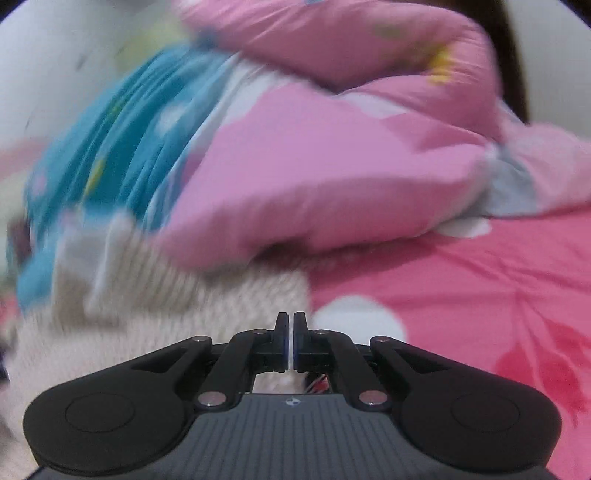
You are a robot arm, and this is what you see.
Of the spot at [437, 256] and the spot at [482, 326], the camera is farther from the spot at [437, 256].
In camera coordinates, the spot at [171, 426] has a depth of 1.8 inches.
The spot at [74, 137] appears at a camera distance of 16.7 inches.
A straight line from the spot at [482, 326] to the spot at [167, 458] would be 9.0 inches long.
